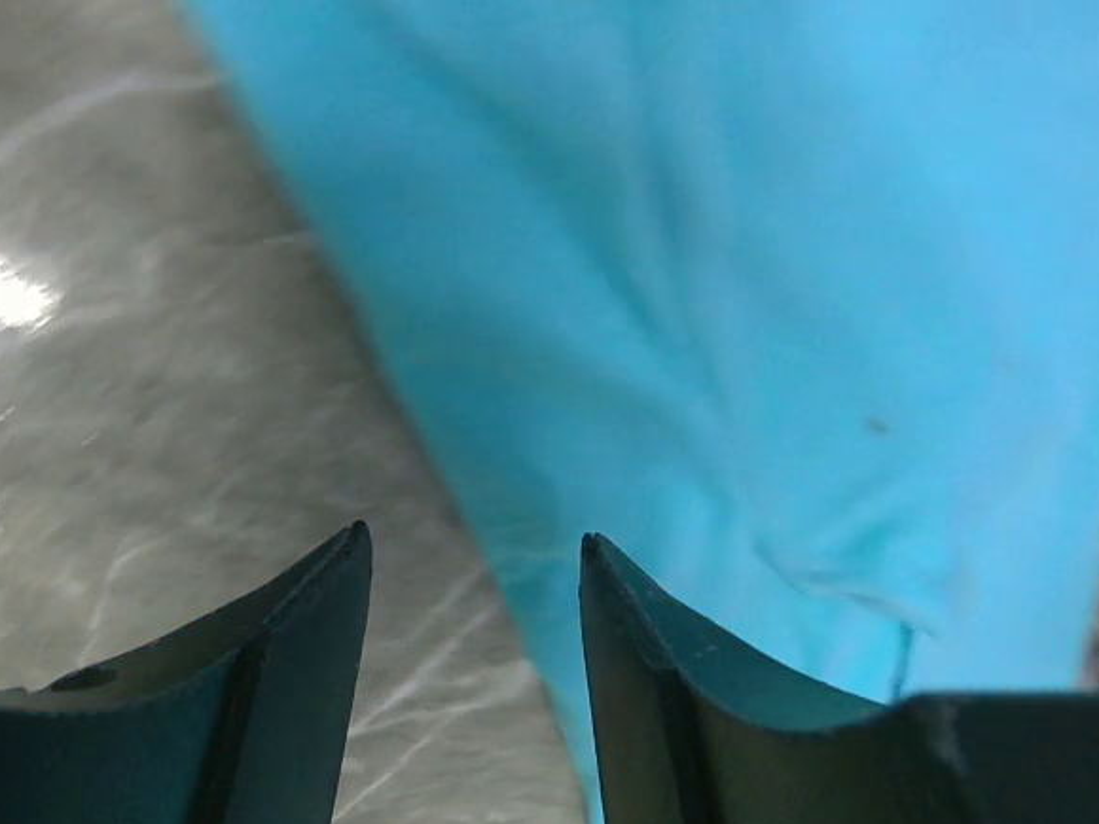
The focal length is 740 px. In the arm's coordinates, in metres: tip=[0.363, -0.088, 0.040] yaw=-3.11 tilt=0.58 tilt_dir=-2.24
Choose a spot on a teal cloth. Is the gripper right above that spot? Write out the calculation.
Teal cloth: at (730, 288)
Where the gripper would land: (432, 486)
Error right in the picture ≈ 0.072 m
Error up in the picture ≈ 0.041 m
Picture right, in the arm's axes = (cos(yaw), sin(yaw)) = (cos(-3.11), sin(-3.11)) = (-1.000, -0.032)
Picture up, in the arm's axes = (-sin(yaw), cos(yaw)) = (0.032, -1.000)
Move = error right × picture right + error up × picture up = 0.072 × (-1.000, -0.032) + 0.041 × (0.032, -1.000) = (-0.071, -0.043) m
New position = tip + move = (0.363, -0.088) + (-0.071, -0.043) = (0.292, -0.131) m
Length of the move = √((-0.071)² + (-0.043)²) = 0.083 m
Lined up (within 0.02 m)? 0.083 ≥ 0.02, so no
